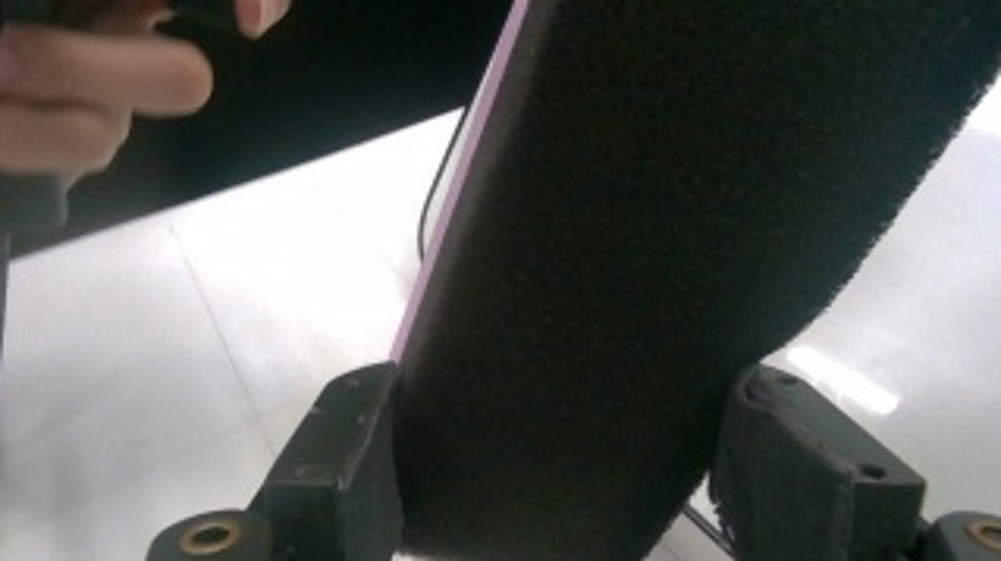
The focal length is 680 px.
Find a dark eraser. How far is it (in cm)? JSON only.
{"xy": [717, 133], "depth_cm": 7.5}
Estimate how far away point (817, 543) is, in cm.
7.4
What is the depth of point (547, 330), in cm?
8.6
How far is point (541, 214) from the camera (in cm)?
7.9
